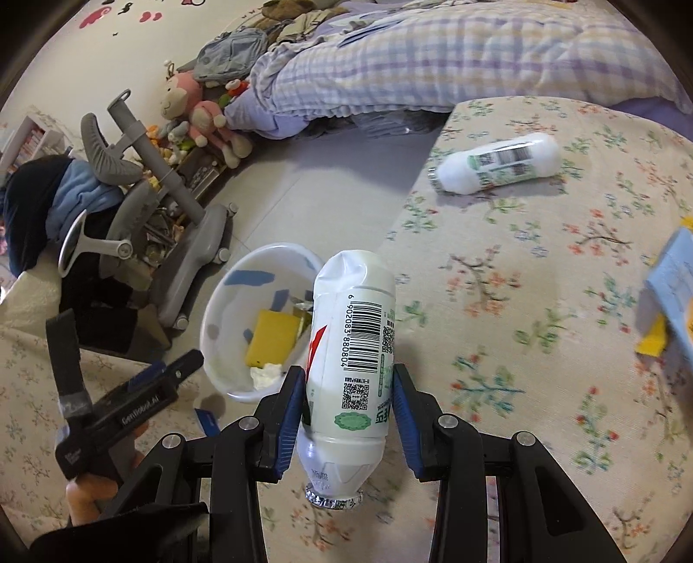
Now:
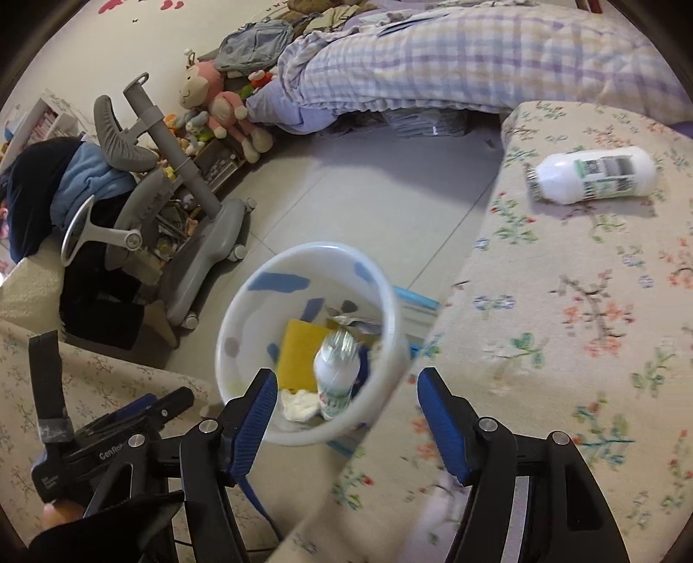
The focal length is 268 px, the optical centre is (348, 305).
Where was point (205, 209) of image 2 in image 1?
[190, 216]
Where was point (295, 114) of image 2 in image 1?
[270, 120]
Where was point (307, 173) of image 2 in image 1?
[283, 176]
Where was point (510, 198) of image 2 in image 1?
[420, 195]
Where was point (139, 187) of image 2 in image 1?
[127, 199]
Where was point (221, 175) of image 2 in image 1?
[203, 181]
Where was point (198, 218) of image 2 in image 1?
[184, 224]
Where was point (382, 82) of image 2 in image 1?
[343, 91]
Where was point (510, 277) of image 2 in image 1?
[408, 259]
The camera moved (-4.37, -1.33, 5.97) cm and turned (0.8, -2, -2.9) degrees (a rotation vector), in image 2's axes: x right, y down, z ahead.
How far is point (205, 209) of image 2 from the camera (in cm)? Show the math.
Same point in image 1: (190, 216)
Lens distortion: too large to triangulate
Estimated depth: about 92.9 cm
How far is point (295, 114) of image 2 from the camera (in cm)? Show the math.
Same point in image 1: (270, 120)
Lens distortion: too large to triangulate
Estimated depth: about 83.1 cm
